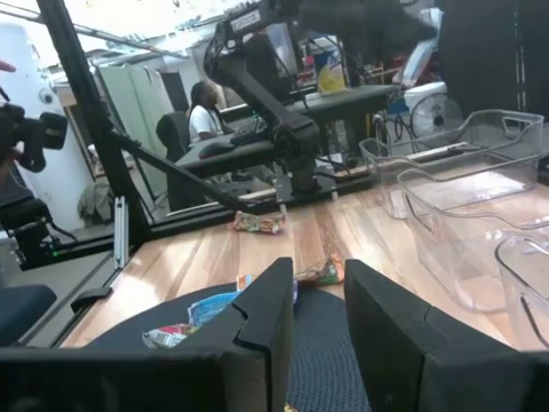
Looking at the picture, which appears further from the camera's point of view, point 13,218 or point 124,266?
point 13,218

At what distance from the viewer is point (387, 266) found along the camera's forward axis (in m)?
0.47

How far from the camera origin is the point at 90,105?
2.323 feet

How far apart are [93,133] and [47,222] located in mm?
273

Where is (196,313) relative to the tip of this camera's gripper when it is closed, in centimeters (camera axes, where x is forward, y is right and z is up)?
(33.3, -10.6, -10.7)

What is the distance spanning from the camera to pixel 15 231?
0.81 metres

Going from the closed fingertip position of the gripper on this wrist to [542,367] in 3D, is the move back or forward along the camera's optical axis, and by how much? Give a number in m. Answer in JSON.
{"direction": "back", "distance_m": 0.074}

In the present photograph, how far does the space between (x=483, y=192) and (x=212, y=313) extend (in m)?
0.46

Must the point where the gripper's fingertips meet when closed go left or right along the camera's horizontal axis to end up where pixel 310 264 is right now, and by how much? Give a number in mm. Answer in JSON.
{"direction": "right", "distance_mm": 38}

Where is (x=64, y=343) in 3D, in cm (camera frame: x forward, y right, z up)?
(49.0, -27.5, -18.1)

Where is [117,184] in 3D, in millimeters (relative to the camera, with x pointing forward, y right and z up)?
(761, -319, 43)

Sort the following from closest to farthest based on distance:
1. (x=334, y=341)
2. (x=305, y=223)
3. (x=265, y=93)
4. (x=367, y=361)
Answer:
(x=367, y=361), (x=334, y=341), (x=305, y=223), (x=265, y=93)

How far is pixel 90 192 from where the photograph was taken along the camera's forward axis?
4456 millimetres

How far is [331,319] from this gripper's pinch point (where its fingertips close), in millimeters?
302

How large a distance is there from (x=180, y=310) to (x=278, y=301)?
1.465 ft

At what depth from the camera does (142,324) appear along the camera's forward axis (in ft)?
1.58

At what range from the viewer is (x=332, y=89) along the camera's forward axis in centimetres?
151.4

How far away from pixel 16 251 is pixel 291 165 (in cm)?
62.7

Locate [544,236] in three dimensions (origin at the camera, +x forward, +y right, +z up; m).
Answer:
(0.430, 0.322, -0.036)

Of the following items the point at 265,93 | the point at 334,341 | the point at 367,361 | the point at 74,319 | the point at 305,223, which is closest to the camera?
the point at 367,361

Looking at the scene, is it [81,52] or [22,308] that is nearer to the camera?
[81,52]

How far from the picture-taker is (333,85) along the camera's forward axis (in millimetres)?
1507

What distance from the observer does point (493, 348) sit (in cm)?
5.8

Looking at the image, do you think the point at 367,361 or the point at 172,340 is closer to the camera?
the point at 367,361

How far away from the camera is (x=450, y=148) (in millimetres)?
810

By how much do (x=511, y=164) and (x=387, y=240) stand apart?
29.8cm

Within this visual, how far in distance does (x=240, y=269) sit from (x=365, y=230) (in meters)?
0.20
